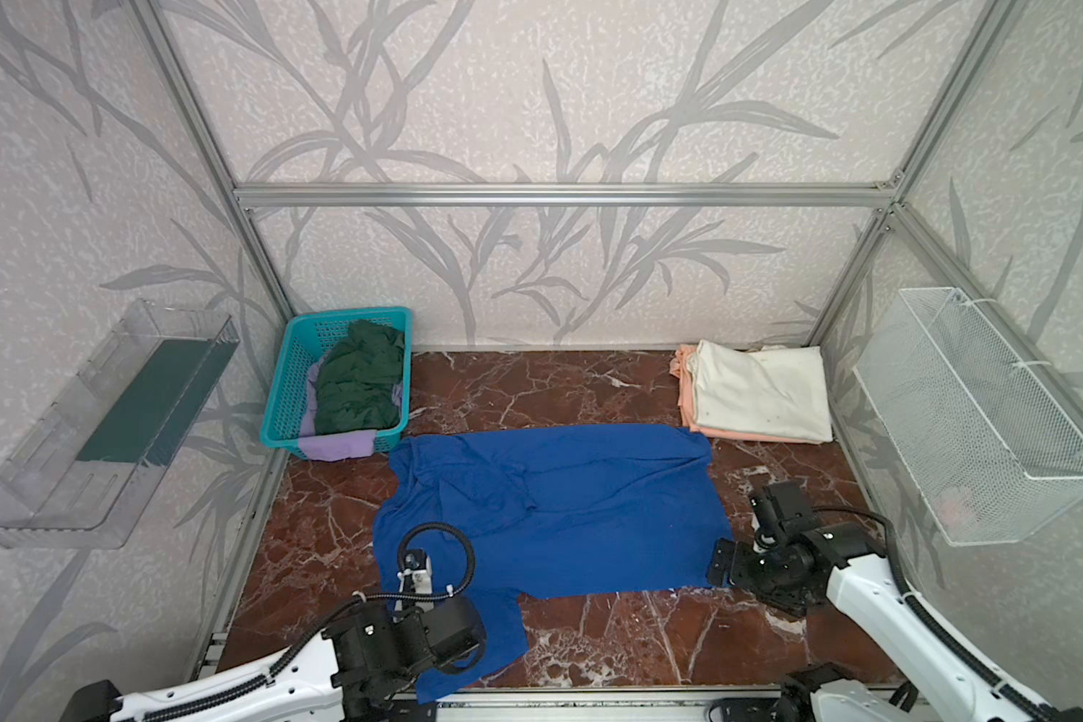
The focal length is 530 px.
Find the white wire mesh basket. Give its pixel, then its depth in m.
(981, 466), 0.789 m
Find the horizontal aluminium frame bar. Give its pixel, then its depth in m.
(839, 195), 0.966 m
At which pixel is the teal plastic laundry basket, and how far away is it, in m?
(305, 336), 1.177 m
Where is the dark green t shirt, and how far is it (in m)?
(358, 379), 1.087 m
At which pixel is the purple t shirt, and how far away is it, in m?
(331, 447), 0.945 m
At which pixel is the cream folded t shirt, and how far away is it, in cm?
(775, 393), 109.8 cm
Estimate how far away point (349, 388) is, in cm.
107.5
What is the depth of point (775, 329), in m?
1.254
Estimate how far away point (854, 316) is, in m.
1.143
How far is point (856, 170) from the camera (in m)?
0.963
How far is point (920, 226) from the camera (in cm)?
92.8
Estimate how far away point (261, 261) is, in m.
1.054
